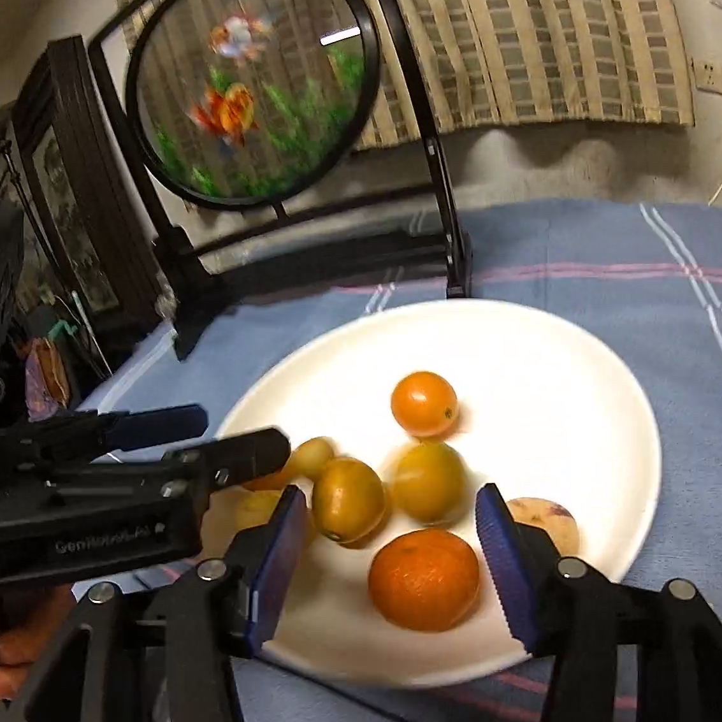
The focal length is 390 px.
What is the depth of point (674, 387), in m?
0.20
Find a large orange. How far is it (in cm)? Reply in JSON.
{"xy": [424, 577], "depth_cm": 13.1}
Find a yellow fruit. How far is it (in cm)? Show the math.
Position in the image: (350, 499)
Endpoints: (315, 482), (380, 520)
Apparent size = √((380 − 315)² + (520 − 482)²) = 75 px
Real size ≈ 3.6 cm
Depth = focal length × real size / apparent size = 390 × 3.6 / 75 = 18.7 cm
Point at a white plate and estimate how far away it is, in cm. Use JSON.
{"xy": [558, 424], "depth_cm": 20.7}
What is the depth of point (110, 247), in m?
1.15
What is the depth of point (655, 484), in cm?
13.6
